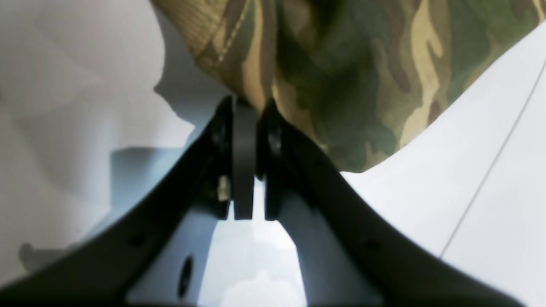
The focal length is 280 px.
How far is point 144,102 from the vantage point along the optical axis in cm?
14.9

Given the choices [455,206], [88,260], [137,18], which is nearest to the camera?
[88,260]

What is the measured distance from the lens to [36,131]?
0.464 feet

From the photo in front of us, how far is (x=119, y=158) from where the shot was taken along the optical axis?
15.2 cm

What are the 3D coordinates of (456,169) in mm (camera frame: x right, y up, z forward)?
(116, -10, 188)

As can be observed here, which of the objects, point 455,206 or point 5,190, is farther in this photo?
point 455,206

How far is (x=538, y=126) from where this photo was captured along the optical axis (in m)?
0.194

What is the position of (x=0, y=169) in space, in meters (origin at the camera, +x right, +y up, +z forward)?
(-0.147, -0.009, 0.141)

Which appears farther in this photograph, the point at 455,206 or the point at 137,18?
the point at 455,206

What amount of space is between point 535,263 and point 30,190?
0.329 m

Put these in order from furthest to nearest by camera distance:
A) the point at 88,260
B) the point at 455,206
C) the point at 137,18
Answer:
the point at 455,206 → the point at 137,18 → the point at 88,260

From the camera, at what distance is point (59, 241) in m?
0.153

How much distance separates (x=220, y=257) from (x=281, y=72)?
0.113m

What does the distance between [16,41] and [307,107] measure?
152mm

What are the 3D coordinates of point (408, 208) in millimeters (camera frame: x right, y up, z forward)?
(85, -35, 187)

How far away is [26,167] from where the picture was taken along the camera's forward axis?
0.472 feet

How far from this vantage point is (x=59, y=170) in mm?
147

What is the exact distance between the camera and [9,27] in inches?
5.12

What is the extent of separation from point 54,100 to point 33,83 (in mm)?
13

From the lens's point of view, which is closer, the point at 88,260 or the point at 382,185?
the point at 88,260

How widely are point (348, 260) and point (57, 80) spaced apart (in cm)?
16.3

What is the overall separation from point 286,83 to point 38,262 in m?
0.171

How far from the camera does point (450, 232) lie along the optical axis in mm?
196
